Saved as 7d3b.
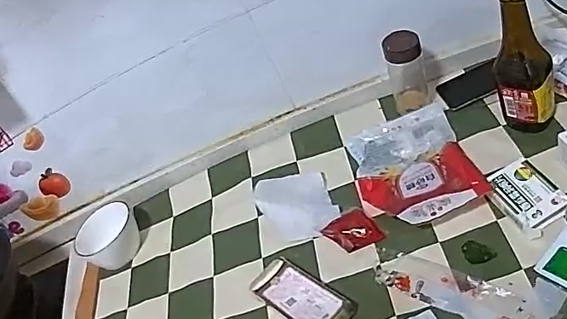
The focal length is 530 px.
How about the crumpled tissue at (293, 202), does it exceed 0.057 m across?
yes

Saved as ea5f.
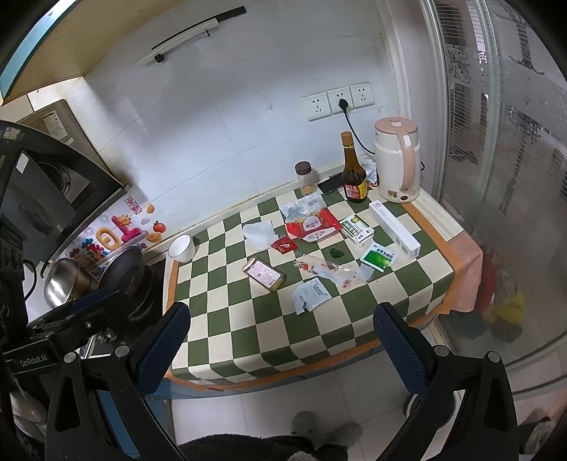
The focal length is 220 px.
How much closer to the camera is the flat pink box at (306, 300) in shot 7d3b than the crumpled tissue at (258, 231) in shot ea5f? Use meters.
0.120 m

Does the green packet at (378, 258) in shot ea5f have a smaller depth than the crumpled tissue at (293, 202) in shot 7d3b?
yes

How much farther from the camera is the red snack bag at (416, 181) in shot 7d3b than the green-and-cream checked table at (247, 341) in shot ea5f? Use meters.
0.165 m

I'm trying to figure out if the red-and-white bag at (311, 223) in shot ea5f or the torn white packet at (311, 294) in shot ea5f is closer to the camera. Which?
the torn white packet

